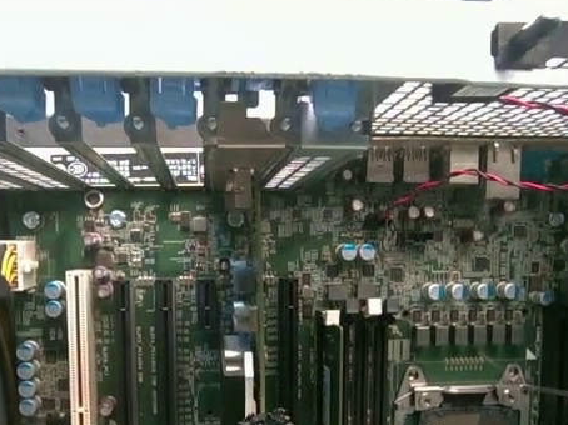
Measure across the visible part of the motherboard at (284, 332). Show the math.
Actual size ≈ 27.6 cm
Opposite edges: (17, 325), (543, 340)
Apparent size = √((543 - 17)² + (340 - 325)²) = 526 px
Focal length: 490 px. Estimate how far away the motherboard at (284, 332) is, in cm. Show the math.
Depth = focal length × actual size / apparent size = 490 × 27.6 / 526 = 25.7 cm
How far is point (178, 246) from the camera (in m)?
0.25
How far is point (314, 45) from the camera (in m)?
0.10
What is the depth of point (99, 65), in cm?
9.5
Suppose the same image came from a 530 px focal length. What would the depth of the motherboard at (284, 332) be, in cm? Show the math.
Depth = focal length × actual size / apparent size = 530 × 27.6 / 526 = 27.8 cm
